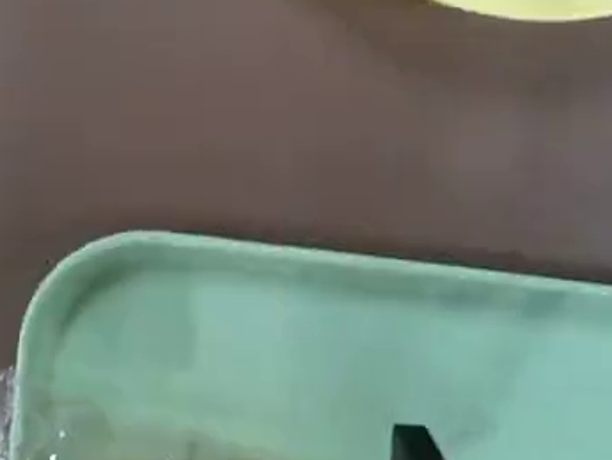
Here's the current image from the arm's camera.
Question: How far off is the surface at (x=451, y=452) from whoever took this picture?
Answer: 20.8 cm

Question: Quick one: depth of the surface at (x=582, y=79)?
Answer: 20.0 cm

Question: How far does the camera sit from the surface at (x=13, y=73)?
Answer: 17.7 cm

